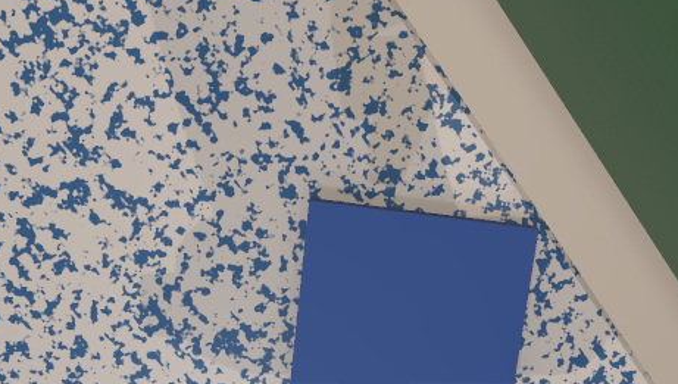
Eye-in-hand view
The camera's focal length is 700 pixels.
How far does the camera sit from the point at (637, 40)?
53.6 cm
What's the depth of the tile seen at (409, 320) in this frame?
21.8 cm
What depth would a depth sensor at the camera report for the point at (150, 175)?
22.6 cm
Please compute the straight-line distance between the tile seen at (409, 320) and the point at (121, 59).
11.7 cm
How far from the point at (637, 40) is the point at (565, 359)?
39.7 cm
